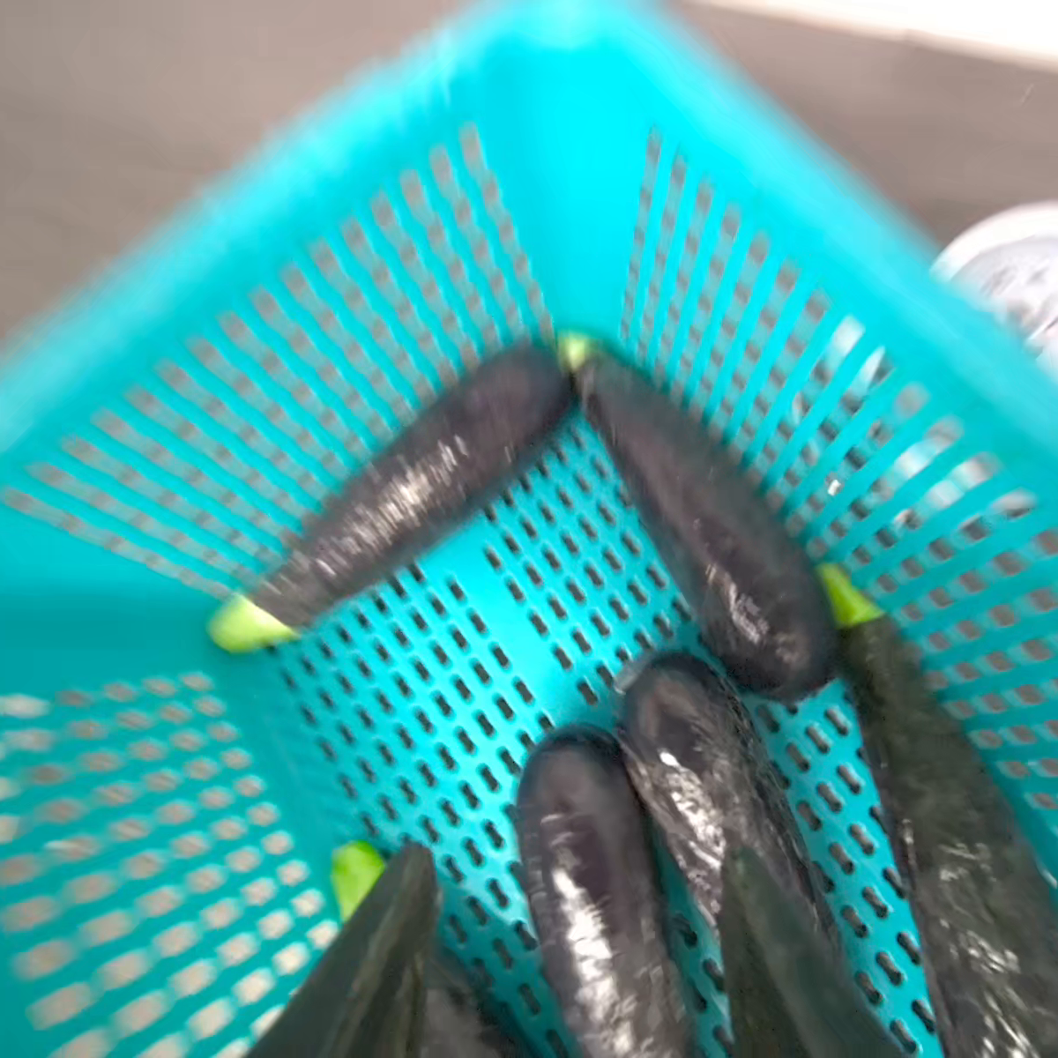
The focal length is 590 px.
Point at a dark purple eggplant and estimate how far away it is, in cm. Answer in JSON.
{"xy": [741, 567], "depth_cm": 18.4}
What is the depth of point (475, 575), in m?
0.232
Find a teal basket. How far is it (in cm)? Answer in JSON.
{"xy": [100, 791], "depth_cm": 16.3}
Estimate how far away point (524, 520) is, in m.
0.236
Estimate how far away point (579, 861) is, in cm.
16.7
